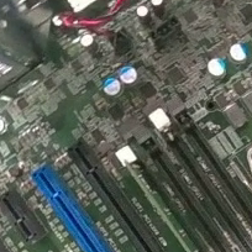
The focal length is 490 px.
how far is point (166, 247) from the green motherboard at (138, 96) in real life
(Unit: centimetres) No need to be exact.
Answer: 7 centimetres
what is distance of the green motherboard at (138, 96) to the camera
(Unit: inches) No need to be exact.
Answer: 9 inches
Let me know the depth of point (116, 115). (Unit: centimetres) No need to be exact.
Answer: 24 centimetres
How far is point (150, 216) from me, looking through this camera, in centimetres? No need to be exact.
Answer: 24 centimetres
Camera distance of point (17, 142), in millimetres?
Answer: 249 millimetres
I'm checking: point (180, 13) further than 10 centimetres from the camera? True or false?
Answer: true
